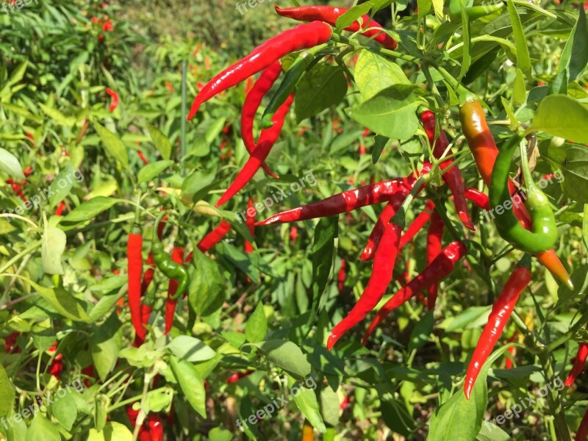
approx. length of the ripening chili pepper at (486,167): 111 mm.
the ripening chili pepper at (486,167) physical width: 14 mm.
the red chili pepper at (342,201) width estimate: 11 mm.
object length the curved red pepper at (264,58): 93 mm.
